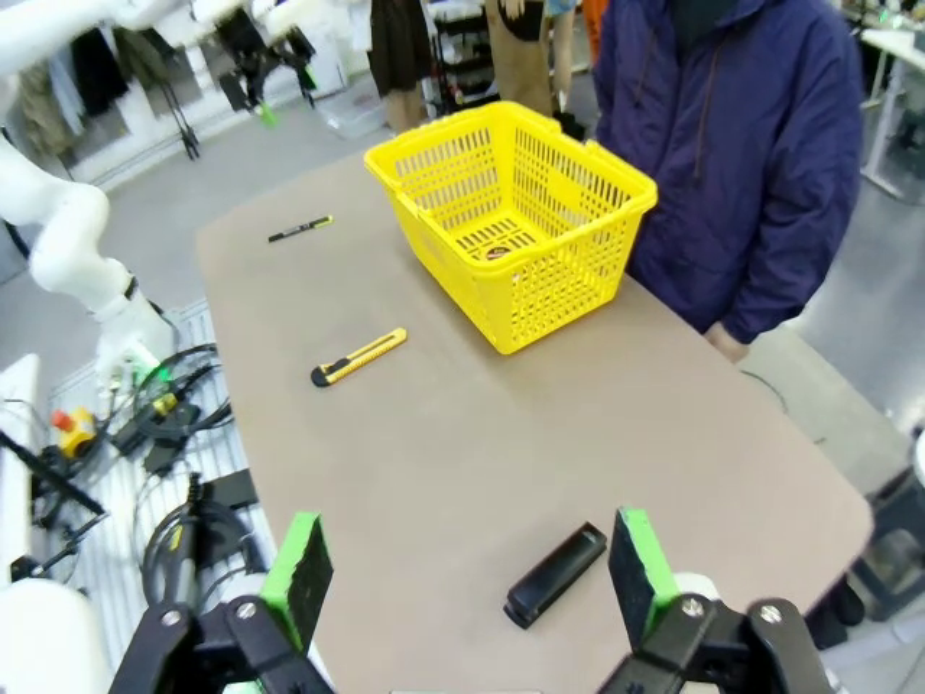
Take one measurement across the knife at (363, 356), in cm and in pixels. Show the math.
Physical span ≈ 14.4 cm
Opposite edges: (312, 381), (406, 337)
Apparent span = √((406 − 312)² + (381 − 337)²) = 104 px
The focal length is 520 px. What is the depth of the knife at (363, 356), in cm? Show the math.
Depth = focal length × physical span ÷ apparent span = 520 × 14.4 ÷ 104 = 72.0 cm
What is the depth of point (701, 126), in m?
0.578
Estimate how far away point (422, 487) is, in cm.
58.1
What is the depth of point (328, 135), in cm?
322.3
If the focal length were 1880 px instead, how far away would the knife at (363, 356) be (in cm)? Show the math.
Depth = focal length × physical span ÷ apparent span = 1880 × 14.4 ÷ 104 = 260.3 cm
